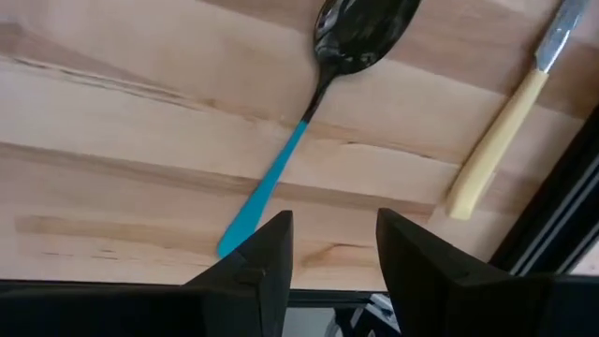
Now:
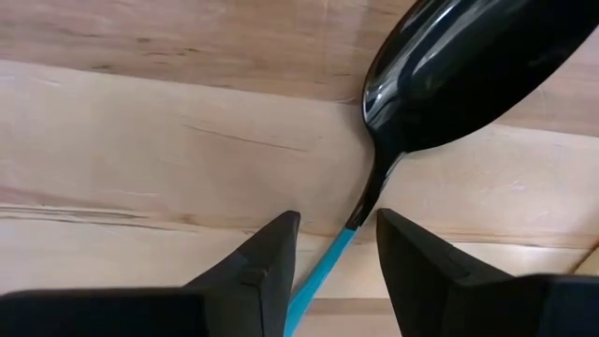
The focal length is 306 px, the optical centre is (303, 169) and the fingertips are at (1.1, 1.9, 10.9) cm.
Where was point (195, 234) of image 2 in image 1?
[216, 116]
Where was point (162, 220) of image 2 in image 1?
[196, 102]
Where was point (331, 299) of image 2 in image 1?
[288, 183]
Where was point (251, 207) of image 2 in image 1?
[248, 100]
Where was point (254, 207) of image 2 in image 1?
[250, 100]
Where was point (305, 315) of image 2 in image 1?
[271, 197]
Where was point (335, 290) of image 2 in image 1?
[291, 175]
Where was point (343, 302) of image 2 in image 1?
[296, 188]
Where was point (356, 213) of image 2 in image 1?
[306, 113]
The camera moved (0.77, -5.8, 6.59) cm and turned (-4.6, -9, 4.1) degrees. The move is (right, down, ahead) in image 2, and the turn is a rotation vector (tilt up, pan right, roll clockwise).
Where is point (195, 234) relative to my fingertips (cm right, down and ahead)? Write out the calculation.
Match in image 1: (216, 116)
Lens distortion: small
Without the rotation = (216, 116) rotated by (4.6, 9, -4.1) degrees = (261, 97)
Shift in y = 97 - 234 = -137 px
Pixels from centre = 97 - 169 = -72 px
Depth = (focal length * move down - pixels from centre * move ahead) / shift = (306 * (-5.8) - (-72) * 6.59) / (-137) = (-1774.8 - (-474.48)) / (-137) = -1300.32 / (-137) = 9.5 cm
Right of the camera = (x - centre x) * depth / focal length = (195 - 303) * 9.5 / 306 = -3.4 cm
Down from the camera = (y - centre y) * depth / focal length = (234 - 169) * 9.5 / 306 = 2.0 cm
Offset = (right, down, depth) - fingertips = (-3.4, 2.0, 9.5) - (1.1, 1.9, 10.9) = (-4.5, 0.1, -1.4) cm
Between the fingers? maybe
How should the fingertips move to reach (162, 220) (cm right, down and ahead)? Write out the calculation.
Match in image 1: (196, 102)
Lens distortion: small
Without the rotation = (196, 102) rotated by (4.6, 9, -4.1) degrees = (241, 85)
Shift in y = 85 - 220 = -135 px
Pixels from centre = 85 - 169 = -84 px
Depth = (focal length * move down - pixels from centre * move ahead) / shift = (306 * (-5.8) - (-84) * 6.59) / (-135) = (-1774.8 - (-553.56)) / (-135) = -1221.24 / (-135) = 9.0 cm
Right of the camera = (x - centre x) * depth / focal length = (162 - 303) * 9.0 / 306 = -4.1 cm
Down from the camera = (y - centre y) * depth / focal length = (220 - 169) * 9.0 / 306 = 1.5 cm
Offset = (right, down, depth) - fingertips = (-4.1, 1.5, 9.0) - (1.1, 1.9, 10.9) = (-5.2, -0.4, -1.9) cm
Between the fingers? no
